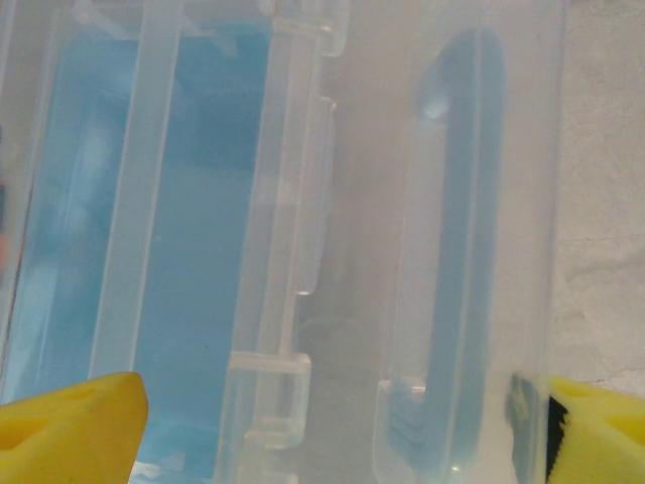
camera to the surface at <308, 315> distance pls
Approximately 27.1 cm.
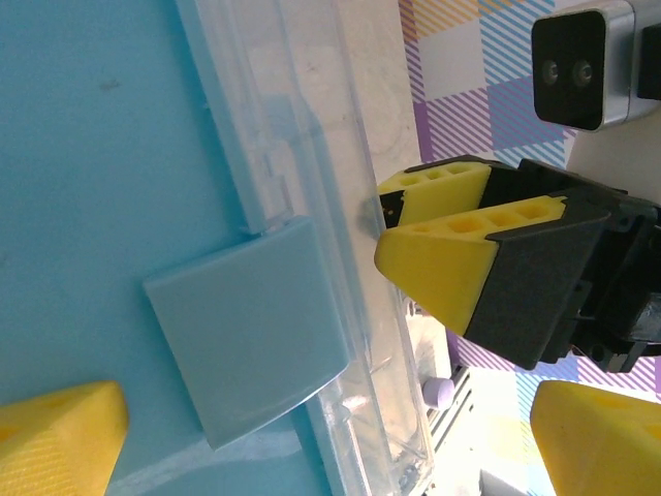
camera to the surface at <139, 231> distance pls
Approximately 9.5 cm.
